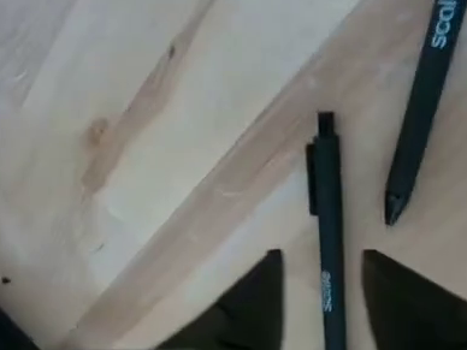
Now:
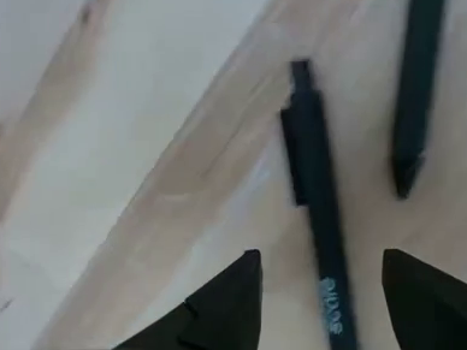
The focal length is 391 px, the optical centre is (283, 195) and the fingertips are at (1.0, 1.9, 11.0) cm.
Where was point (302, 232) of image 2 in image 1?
[313, 233]
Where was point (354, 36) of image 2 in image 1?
[372, 95]
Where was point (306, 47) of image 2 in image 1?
[334, 98]
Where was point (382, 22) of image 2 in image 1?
[397, 86]
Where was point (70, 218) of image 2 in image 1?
[150, 194]
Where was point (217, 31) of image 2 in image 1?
[268, 76]
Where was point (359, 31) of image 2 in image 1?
[377, 92]
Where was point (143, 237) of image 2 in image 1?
[201, 217]
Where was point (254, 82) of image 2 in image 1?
[294, 117]
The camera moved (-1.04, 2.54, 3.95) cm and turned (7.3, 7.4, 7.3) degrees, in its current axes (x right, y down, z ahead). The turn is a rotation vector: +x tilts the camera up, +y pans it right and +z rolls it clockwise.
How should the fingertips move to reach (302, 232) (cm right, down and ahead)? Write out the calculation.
Same point in image 1: (313, 233)
Lens distortion: small
Corrected for the turn = (313, 233) rotated by (-7.3, -7.4, -7.3) degrees = (270, 283)
Parallax in y = 283 - 232 = 51 px
Pixels from centre = 283 - 195 = 88 px
Depth = (focal length * move down - pixels from centre * move ahead) / parallax = (391 * 2.54 - 88 * 3.95) / 51 = (993.14 - 347.6) / 51 = 645.54 / 51 = 12.7 cm
Right of the camera = (x - centre x) * depth / focal length = (302 - 283) * 12.7 / 391 = 0.6 cm
Down from the camera = (y - centre y) * depth / focal length = (232 - 195) * 12.7 / 391 = 1.2 cm
From the fingertips = (right, down, depth) - fingertips = (0.6, 1.2, 12.7) - (1.0, 1.9, 11.0) = (-0.4, -0.7, 1.7) cm
Between the fingers? no
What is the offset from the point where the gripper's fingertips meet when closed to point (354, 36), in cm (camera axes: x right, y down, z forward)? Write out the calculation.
Same point in image 1: (372, 95)
Lens distortion: small
Corrected for the turn = (372, 95) rotated by (-7.3, -7.4, -7.3) degrees = (309, 141)
Parallax in y = 141 - 36 = 105 px
Pixels from centre = 141 - 195 = -54 px
Depth = (focal length * move down - pixels from centre * move ahead) / parallax = (391 * 2.54 - (-54) * 3.95) / 105 = (993.14 - (-213.3)) / 105 = 1206.44 / 105 = 11.5 cm
Right of the camera = (x - centre x) * depth / focal length = (354 - 283) * 11.5 / 391 = 2.1 cm
Down from the camera = (y - centre y) * depth / focal length = (36 - 195) * 11.5 / 391 = -4.7 cm
From the fingertips = (right, down, depth) - fingertips = (2.1, -4.7, 11.5) - (1.0, 1.9, 11.0) = (1.1, -6.6, 0.5) cm
Between the fingers? no
